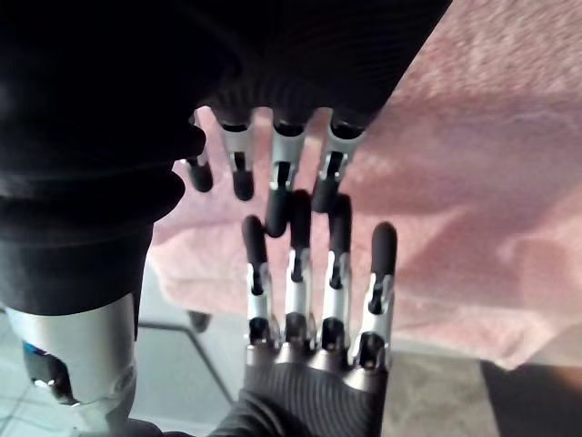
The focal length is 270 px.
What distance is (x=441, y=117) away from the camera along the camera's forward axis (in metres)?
0.180

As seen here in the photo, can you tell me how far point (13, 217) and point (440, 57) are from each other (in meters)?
0.199

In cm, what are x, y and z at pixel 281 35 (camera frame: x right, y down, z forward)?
(-0.1, -4.2, 6.0)

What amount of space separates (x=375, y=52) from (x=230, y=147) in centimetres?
7.8

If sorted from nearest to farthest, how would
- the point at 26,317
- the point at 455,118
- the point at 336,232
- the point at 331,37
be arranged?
1. the point at 331,37
2. the point at 26,317
3. the point at 336,232
4. the point at 455,118

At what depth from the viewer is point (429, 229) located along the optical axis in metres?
0.221

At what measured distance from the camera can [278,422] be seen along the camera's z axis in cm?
15.1

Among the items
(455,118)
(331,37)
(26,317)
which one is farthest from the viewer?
(455,118)

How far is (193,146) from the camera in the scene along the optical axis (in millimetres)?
67

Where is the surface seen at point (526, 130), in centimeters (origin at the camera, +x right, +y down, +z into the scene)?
(15.3, -6.1, 17.1)

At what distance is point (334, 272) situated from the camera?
0.166 metres

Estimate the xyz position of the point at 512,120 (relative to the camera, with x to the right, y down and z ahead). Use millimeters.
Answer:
(144, -68, 172)

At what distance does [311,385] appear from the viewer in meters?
0.152

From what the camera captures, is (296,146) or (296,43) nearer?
(296,43)

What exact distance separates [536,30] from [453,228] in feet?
0.426

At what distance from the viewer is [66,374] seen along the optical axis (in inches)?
4.49

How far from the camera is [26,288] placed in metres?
0.087

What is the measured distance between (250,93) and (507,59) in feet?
0.528

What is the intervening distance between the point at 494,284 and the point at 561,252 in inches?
2.05

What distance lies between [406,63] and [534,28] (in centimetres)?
13.4

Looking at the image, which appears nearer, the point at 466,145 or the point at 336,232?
the point at 336,232

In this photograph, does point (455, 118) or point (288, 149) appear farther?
point (455, 118)

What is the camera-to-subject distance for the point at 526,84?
0.512 ft
